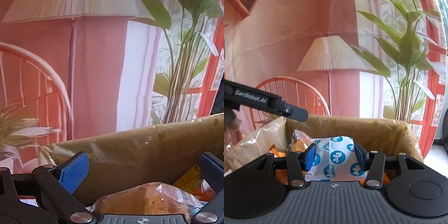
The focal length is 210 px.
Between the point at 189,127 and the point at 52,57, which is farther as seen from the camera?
the point at 52,57

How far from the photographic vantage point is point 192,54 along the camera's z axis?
1.592ft

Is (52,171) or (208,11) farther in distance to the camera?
(208,11)

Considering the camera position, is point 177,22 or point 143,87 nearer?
point 177,22

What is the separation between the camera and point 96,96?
433mm

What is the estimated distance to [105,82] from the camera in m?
0.42

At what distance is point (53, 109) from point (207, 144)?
0.28 metres

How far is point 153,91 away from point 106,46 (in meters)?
0.18

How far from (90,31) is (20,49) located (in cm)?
12.2

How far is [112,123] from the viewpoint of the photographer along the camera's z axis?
0.50 m

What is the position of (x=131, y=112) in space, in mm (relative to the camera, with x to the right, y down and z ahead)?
(47, 1, 510)

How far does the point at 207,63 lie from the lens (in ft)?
1.76

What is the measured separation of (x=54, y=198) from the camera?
2.95 inches

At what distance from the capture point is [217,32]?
49.9 cm

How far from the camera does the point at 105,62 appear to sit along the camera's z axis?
1.303ft

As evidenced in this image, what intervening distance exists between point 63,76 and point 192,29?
1.012 ft

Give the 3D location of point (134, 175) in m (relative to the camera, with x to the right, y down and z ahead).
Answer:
(0.026, 0.076, 0.247)

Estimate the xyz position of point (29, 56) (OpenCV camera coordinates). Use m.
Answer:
(-0.134, -0.086, 0.318)

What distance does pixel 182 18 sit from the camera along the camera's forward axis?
419 millimetres

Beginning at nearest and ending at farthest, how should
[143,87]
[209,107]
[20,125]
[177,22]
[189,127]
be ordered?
[189,127] → [20,125] → [177,22] → [143,87] → [209,107]

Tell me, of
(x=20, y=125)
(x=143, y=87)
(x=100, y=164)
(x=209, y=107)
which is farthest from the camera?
(x=209, y=107)

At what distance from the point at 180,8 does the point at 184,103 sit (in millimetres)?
268

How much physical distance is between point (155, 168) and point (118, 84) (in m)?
0.23
